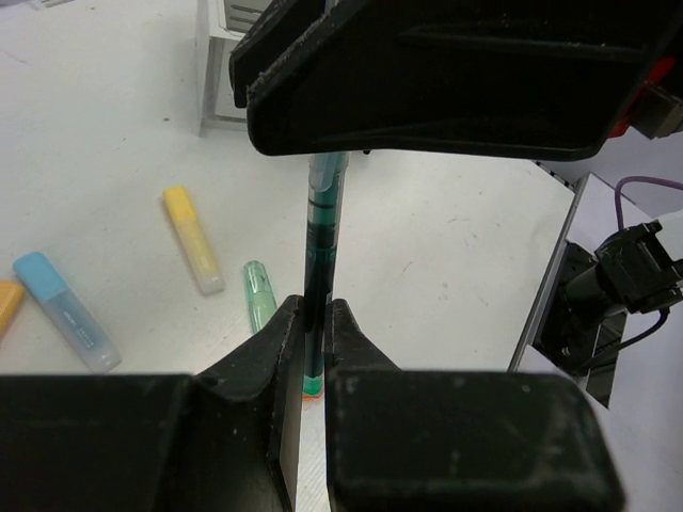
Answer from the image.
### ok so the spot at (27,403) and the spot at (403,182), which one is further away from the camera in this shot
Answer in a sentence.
Out of the spot at (27,403) and the spot at (403,182), the one further from the camera is the spot at (403,182).

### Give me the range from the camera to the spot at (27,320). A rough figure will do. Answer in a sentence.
The spot at (27,320) sits 334 millimetres from the camera.

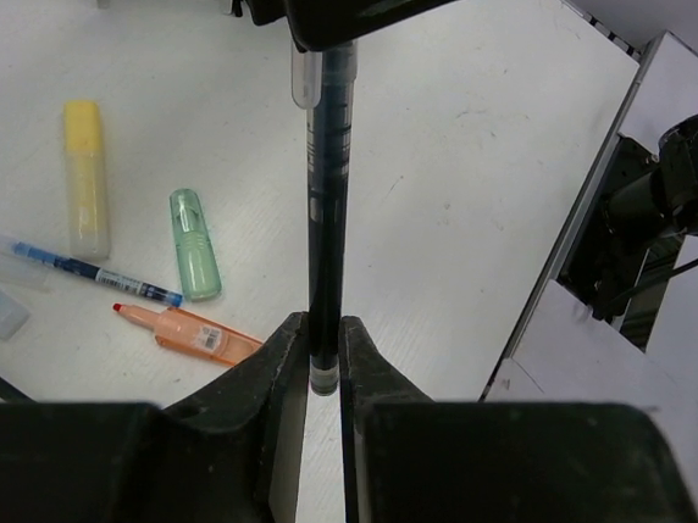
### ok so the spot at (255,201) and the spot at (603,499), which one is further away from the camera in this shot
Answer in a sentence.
Out of the spot at (255,201) and the spot at (603,499), the one further from the camera is the spot at (255,201).

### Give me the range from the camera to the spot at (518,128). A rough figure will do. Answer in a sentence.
The spot at (518,128) sits 486 millimetres from the camera.

